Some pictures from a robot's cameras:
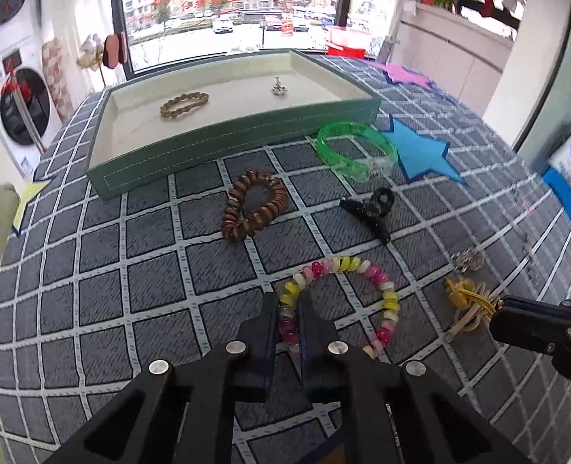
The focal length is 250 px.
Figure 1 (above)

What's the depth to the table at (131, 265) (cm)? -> 14.0cm.
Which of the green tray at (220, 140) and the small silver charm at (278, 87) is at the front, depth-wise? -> The green tray.
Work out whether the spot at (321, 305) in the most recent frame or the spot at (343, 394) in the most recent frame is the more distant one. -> The spot at (321, 305) in the most recent frame.
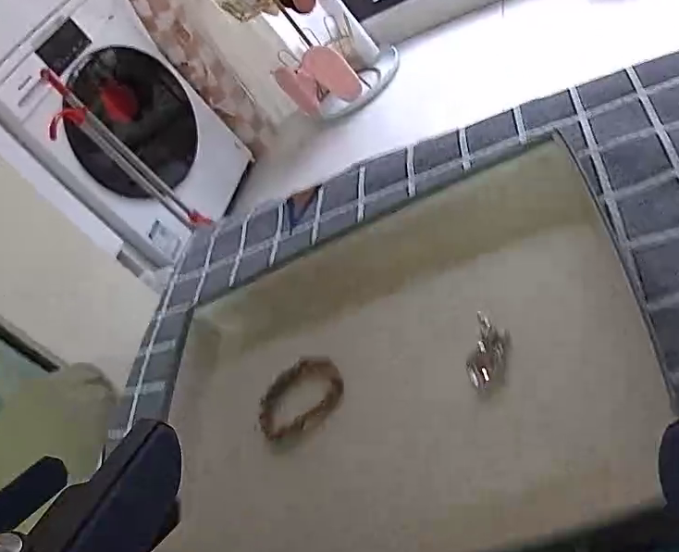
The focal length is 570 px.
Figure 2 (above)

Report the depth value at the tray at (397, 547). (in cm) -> 24.0cm.
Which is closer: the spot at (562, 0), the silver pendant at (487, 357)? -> The silver pendant at (487, 357).
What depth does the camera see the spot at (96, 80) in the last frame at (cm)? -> 151.2cm.
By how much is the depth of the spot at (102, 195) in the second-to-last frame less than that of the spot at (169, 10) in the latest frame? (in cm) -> 151.1cm.
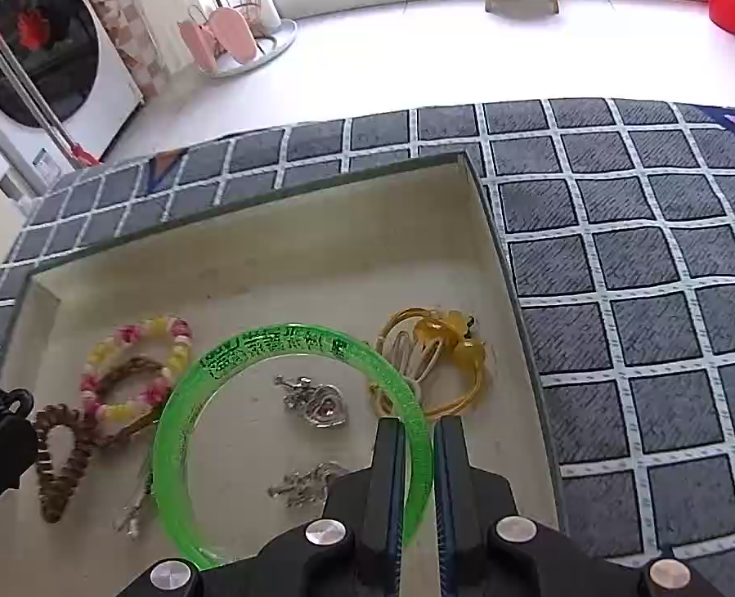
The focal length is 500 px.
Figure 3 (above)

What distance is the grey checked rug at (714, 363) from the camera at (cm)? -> 18.0cm.
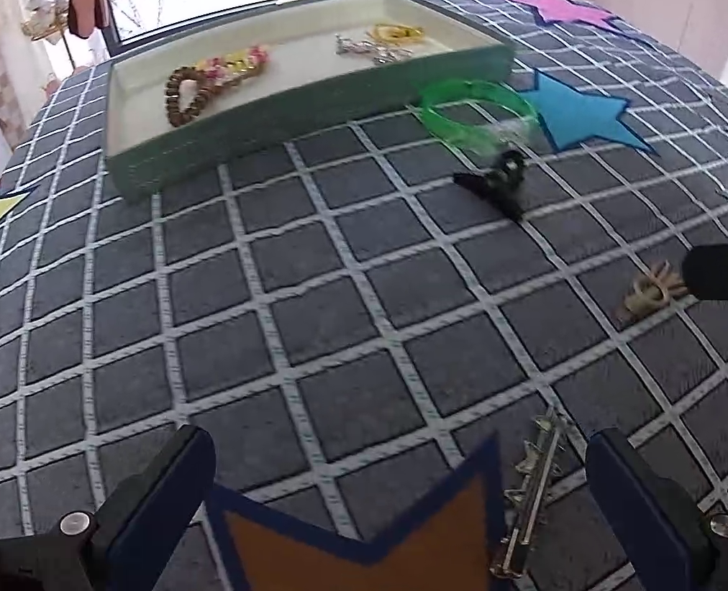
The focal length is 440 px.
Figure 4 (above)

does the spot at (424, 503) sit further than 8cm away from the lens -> Yes.
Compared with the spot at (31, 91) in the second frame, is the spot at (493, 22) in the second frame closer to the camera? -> No.
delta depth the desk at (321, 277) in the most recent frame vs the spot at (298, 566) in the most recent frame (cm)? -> 7.1cm.
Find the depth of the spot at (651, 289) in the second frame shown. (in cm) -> 24.0cm.
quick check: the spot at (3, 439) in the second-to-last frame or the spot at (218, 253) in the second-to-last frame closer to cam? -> The spot at (3, 439) in the second-to-last frame.
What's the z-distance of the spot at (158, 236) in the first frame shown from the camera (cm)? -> 15.4cm.
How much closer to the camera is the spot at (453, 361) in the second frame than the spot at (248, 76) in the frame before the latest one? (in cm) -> 129.1cm.
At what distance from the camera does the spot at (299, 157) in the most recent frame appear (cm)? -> 24.9cm.
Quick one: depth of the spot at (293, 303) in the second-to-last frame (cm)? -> 25.0cm.
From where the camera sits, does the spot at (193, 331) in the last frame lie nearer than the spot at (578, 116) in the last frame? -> Yes.
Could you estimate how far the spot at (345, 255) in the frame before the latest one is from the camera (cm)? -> 25.6cm.
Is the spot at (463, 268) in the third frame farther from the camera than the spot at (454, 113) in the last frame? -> No.
